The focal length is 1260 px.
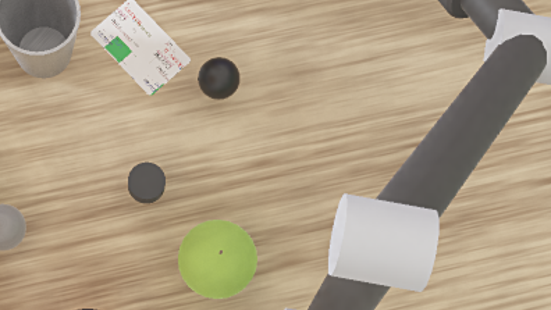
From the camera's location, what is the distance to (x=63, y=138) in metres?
1.174

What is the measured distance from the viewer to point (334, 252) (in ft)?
2.577

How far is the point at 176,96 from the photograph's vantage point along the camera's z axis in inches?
47.12

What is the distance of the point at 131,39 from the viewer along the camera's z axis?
1204 mm

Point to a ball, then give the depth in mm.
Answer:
(2, 227), 1104 mm

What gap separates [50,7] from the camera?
115.4cm

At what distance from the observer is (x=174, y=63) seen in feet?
3.950
